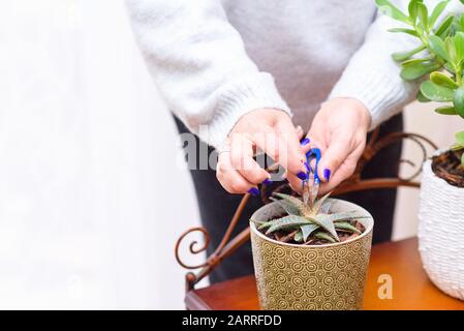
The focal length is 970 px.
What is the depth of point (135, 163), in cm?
184.7
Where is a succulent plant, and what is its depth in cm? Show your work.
Pixel: (309, 220)
Edges: (255, 221), (366, 217)
Size in the image = sqrt((366 - 255)**2 + (221 - 217)**2) = 111 px
Real size ~ 12.8 cm
Depth = focal length * real size / size in the image = 970 * 12.8 / 111 = 111.9 cm
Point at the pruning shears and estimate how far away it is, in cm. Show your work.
Pixel: (316, 180)
Edges: (311, 205), (314, 148)
Size in the image = sqrt((314 - 311)**2 + (205 - 148)**2) = 57 px
Real size ~ 6.7 cm
Depth = focal length * real size / size in the image = 970 * 6.7 / 57 = 114.0 cm
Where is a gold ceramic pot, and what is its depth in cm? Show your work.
Pixel: (311, 267)
Edges: (254, 268), (367, 266)
Size in the image = sqrt((367 - 254)**2 + (268 - 266)**2) = 113 px
Real size ~ 12.7 cm
Depth = focal length * real size / size in the image = 970 * 12.7 / 113 = 109.0 cm
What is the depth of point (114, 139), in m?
1.82
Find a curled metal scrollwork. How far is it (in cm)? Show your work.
Pixel: (266, 196)
Edges: (179, 262), (429, 140)
Size in the image = sqrt((429 - 179)**2 + (262 - 140)**2) = 278 px
Real size ~ 39.3 cm
Depth = focal length * real size / size in the image = 970 * 39.3 / 278 = 137.1 cm
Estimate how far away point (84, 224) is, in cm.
189.7
